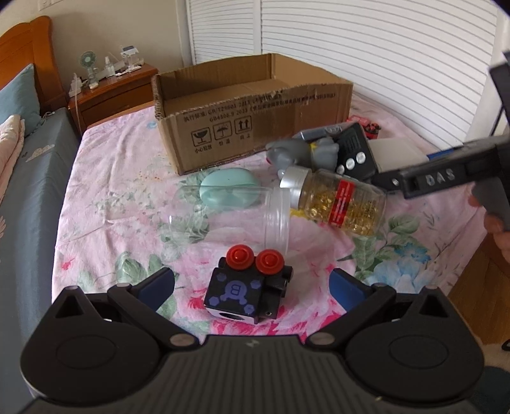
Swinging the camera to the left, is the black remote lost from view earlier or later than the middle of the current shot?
earlier
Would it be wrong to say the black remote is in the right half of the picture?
no
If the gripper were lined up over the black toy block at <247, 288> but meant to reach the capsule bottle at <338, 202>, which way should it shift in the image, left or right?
right
